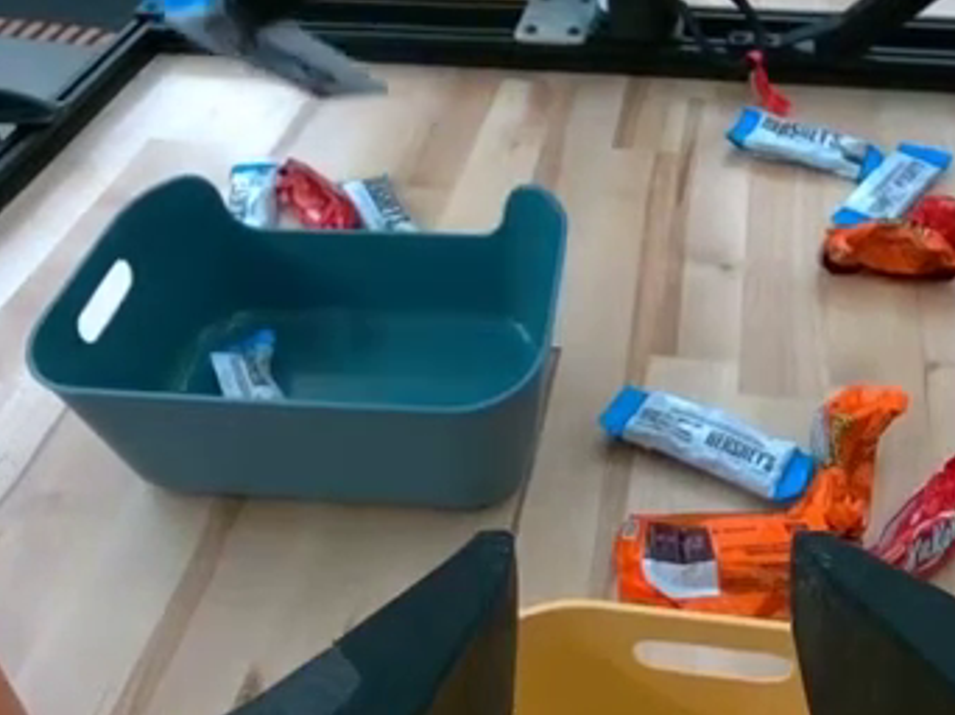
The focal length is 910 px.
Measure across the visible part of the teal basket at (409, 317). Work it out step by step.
Actual size ~ 21.6 cm
Edges: (35, 333), (548, 349)
Size in pixels = sqrt((548 - 35)**2 + (349 - 333)**2) = 513 px
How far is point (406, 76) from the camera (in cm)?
64.4
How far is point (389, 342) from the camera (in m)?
0.451
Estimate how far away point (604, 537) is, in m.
0.374
